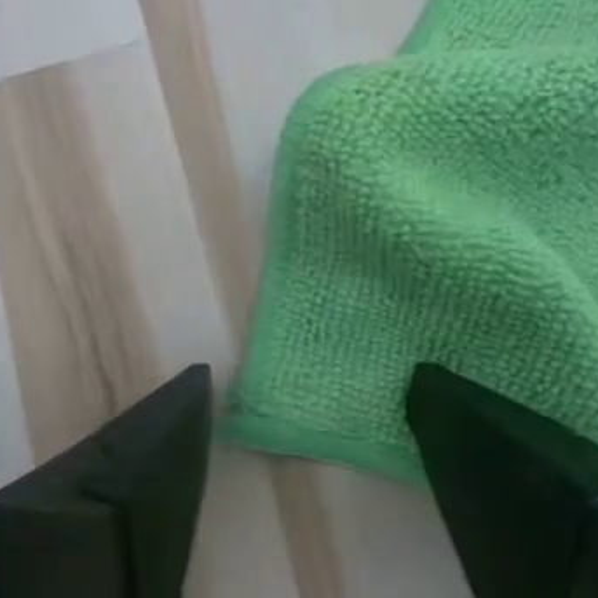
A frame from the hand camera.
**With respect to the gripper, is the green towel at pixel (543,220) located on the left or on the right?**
right

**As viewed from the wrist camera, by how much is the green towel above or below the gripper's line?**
3.2 cm up

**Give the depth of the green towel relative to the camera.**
approx. 10.0 cm

